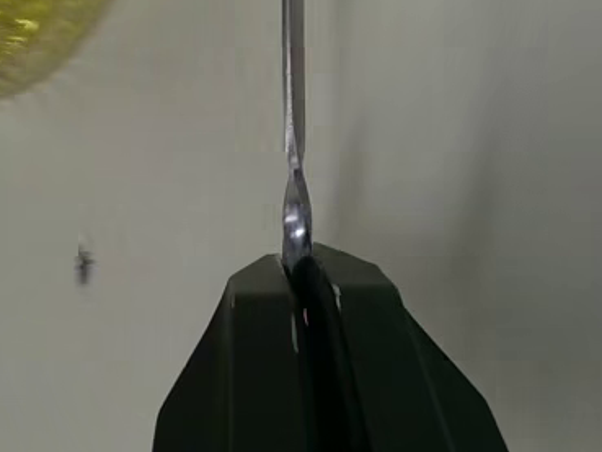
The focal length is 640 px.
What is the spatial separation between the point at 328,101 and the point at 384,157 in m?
0.015

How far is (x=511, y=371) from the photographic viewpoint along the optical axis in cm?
10.7

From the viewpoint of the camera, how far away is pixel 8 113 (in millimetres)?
139

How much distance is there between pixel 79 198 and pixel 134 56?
0.106 ft

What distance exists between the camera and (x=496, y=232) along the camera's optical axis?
0.114m

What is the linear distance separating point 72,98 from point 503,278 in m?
0.095

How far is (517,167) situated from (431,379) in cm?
5.8

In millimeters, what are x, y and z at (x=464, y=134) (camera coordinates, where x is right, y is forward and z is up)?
(28, 117, 16)

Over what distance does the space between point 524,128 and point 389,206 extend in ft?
0.087

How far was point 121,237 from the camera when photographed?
0.128 meters

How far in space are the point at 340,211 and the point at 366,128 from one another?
16 millimetres

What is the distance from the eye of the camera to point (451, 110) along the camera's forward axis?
11.8 centimetres

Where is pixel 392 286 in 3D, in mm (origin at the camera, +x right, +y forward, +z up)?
(11, 81, -7)

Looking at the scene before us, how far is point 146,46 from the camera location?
0.438ft

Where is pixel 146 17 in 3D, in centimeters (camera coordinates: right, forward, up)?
(-3.3, 13.4, 4.5)

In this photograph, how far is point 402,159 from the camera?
0.118 m

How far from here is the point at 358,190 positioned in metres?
0.119

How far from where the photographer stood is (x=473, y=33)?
0.389 feet
